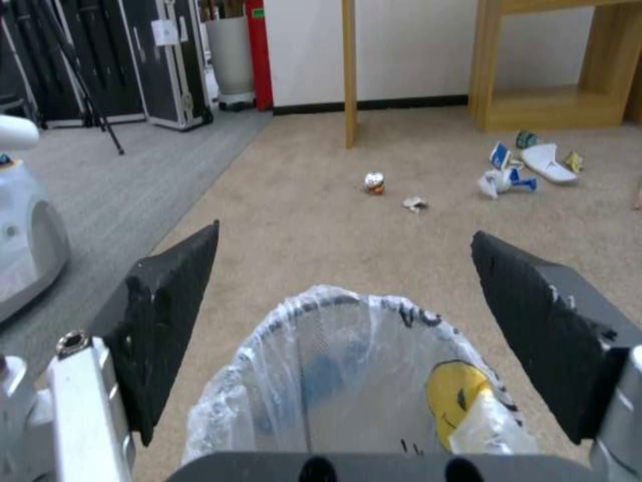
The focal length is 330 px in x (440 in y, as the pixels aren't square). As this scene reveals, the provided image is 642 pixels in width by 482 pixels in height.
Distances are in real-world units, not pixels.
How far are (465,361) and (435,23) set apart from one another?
76.77 inches

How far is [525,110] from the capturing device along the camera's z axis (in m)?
1.496

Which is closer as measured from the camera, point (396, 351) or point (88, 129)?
point (396, 351)

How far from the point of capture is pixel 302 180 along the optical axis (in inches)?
52.72

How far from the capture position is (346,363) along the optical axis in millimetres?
371

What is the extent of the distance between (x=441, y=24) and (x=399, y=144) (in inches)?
29.34

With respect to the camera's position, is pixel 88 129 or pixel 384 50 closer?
pixel 384 50

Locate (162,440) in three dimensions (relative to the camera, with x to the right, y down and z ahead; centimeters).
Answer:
(-27.6, 25.5, 56.3)

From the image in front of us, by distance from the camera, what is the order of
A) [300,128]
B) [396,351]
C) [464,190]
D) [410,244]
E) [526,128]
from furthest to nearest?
1. [300,128]
2. [526,128]
3. [464,190]
4. [410,244]
5. [396,351]

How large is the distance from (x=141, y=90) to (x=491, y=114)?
216.8cm

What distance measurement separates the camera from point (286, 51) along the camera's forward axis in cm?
203.3

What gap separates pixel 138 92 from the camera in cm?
226.8

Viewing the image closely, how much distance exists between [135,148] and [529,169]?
2.021 m

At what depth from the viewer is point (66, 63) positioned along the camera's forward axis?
224.2cm

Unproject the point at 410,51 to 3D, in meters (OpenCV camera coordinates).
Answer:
(0.527, -0.857, 1.929)

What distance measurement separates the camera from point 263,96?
2.283m

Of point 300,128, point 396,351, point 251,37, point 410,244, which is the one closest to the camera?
point 396,351

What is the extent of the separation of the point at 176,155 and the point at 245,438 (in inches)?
66.30

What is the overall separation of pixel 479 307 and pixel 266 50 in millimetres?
1931

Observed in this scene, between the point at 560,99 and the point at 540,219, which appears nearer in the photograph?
the point at 540,219

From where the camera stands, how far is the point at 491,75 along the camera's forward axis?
1517 millimetres

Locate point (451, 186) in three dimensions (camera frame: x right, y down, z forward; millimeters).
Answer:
(464, -156, 1168)

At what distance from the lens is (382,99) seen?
2043mm
